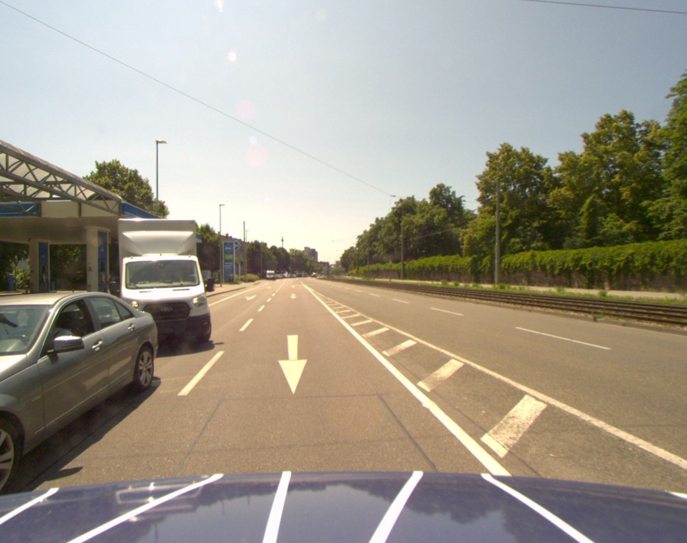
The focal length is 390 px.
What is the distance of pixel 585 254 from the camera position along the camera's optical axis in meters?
30.7

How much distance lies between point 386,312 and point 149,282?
30.8 feet

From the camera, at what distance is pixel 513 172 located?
4438cm

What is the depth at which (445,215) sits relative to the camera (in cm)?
6831

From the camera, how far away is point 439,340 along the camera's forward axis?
961 centimetres

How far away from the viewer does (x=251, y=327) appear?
1213 cm

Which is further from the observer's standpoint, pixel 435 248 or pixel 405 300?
pixel 435 248

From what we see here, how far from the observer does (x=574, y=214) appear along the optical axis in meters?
40.4

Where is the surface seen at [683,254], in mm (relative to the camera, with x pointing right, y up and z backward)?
(17793, 872, -23723)

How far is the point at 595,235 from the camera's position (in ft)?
108

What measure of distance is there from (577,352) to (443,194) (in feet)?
237

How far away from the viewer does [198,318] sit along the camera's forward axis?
8060mm

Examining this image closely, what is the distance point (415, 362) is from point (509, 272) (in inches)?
1410

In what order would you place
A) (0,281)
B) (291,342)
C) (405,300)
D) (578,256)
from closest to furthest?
(291,342)
(405,300)
(578,256)
(0,281)

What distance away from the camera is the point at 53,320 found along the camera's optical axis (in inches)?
140

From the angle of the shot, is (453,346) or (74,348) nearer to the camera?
(74,348)

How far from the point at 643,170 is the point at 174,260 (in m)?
38.8

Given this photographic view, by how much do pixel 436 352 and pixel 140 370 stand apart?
18.4 feet

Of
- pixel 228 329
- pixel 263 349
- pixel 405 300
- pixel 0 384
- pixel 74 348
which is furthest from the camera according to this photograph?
pixel 405 300

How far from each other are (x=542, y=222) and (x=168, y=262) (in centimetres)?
3946

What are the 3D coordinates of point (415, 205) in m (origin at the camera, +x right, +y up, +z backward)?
(13.89, 13.34, -82.32)

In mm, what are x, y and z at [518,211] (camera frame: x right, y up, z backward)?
(17095, 5948, -42413)

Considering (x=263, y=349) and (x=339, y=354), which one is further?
(x=263, y=349)
